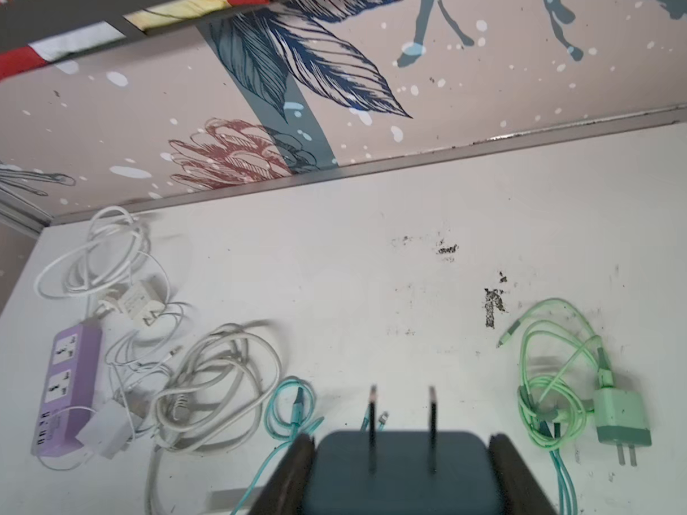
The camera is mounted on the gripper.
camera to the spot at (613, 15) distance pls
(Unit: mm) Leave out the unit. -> 385
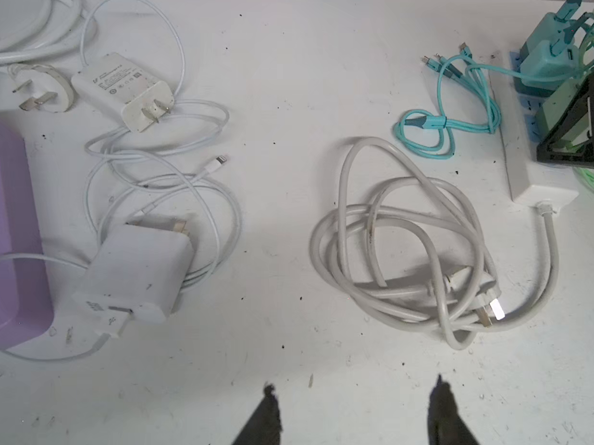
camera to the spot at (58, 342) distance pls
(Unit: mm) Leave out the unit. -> 236
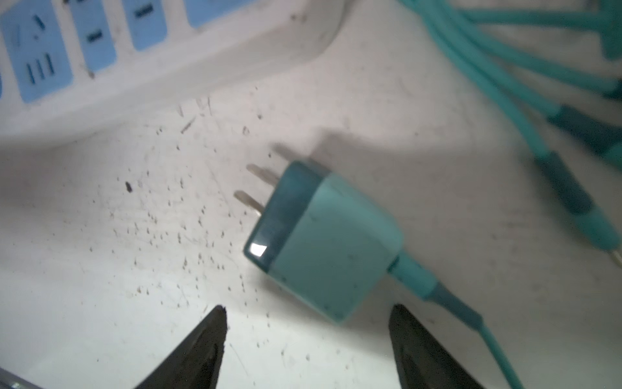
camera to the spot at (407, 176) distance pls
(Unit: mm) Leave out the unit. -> 86
